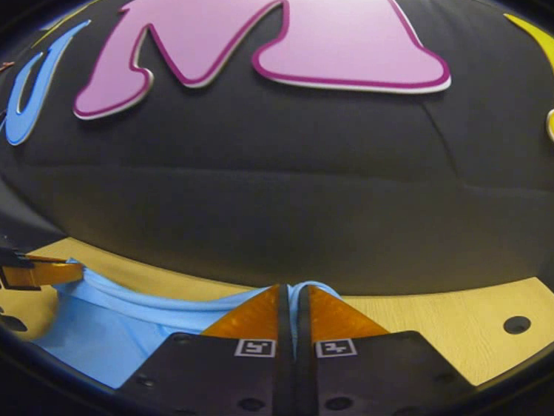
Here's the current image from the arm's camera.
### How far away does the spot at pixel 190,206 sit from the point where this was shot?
I'd estimate 23.1 cm.

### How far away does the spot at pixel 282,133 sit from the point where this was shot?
I'd estimate 17.5 cm.

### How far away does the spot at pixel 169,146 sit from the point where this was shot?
I'd estimate 19.5 cm.

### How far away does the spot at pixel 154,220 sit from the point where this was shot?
I'd estimate 25.3 cm.

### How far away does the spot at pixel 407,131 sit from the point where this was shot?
I'd estimate 15.4 cm.

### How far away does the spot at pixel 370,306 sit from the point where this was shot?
I'd estimate 28.5 cm.

